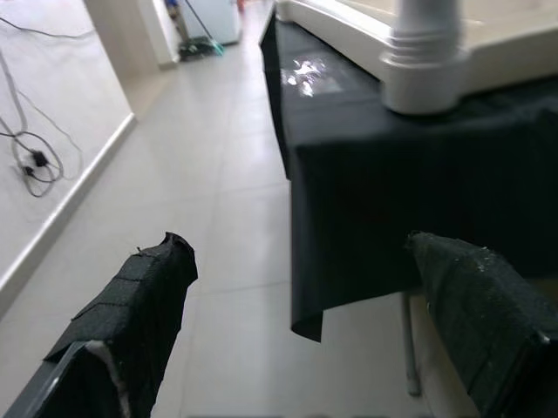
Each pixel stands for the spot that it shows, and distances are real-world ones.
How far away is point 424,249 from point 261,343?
884 mm

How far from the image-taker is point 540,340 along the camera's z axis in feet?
0.208

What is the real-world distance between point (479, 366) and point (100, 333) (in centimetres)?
7.4

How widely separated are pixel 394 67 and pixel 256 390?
0.788 m

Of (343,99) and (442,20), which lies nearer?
(442,20)

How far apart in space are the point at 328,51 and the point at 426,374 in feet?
2.359

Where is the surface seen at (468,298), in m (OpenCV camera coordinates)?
(0.042, 0.020, 0.077)

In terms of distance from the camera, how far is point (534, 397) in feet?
0.207

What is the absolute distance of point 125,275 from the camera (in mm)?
80

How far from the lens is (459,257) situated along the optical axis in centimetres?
8.1

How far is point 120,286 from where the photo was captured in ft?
0.245

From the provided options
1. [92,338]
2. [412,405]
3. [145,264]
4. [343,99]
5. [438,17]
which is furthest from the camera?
[412,405]

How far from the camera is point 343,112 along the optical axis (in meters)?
0.304

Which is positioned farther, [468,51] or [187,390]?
[187,390]

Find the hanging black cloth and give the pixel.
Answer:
(384,210)

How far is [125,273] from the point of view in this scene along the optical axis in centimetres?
8.1

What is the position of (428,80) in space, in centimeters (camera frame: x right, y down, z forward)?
(11.1, -9.3, 25.8)

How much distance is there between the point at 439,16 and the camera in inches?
9.42
